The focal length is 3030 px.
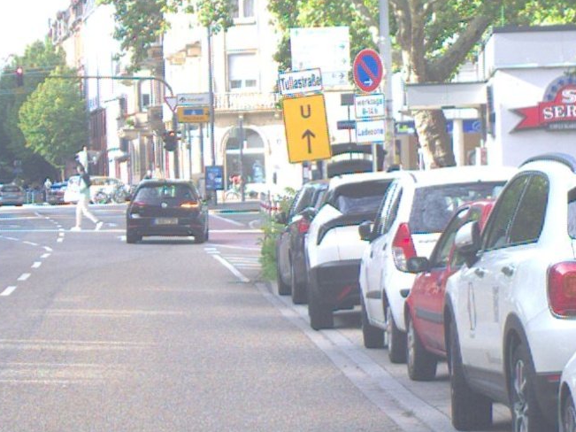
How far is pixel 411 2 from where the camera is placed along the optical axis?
75367 mm

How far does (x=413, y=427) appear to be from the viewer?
60.2 feet

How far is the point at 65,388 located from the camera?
2139 cm

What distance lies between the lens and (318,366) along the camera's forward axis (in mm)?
24256
